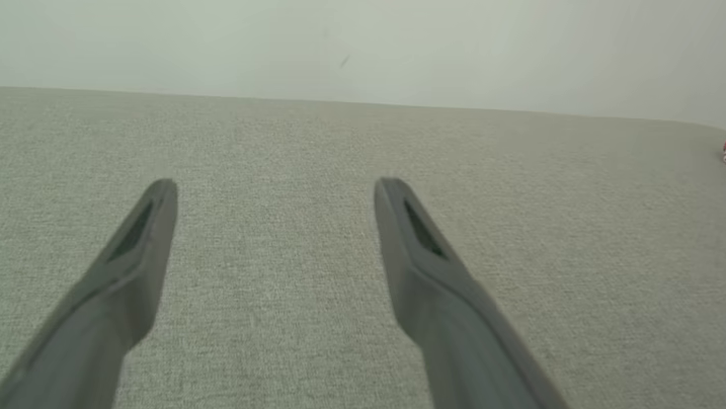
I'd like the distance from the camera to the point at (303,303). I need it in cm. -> Close to 24 cm.
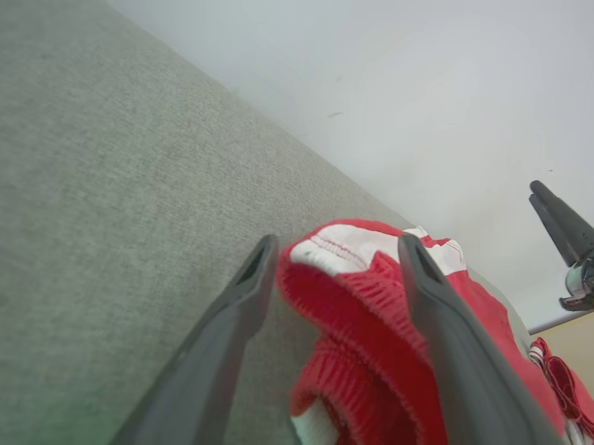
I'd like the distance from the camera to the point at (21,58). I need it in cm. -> Close to 11 cm.
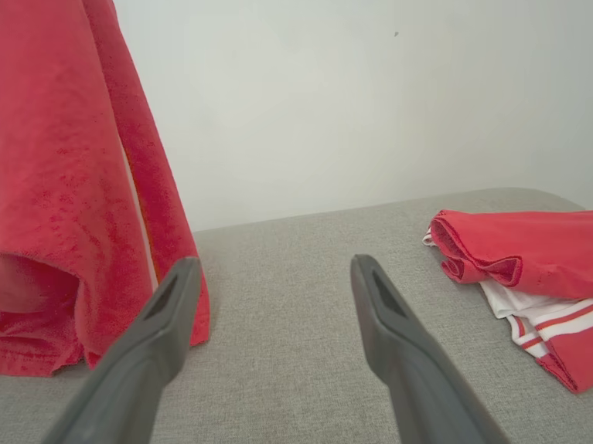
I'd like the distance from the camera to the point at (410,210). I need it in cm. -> Close to 43 cm.
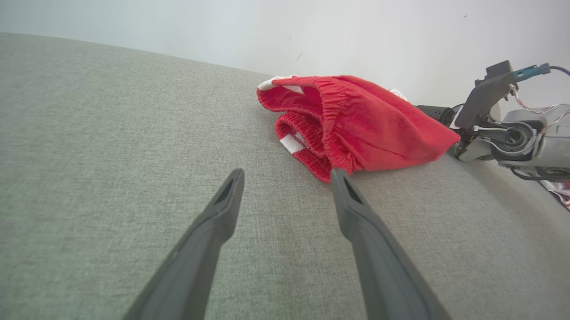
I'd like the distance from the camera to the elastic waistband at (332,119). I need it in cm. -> Close to 15 cm.
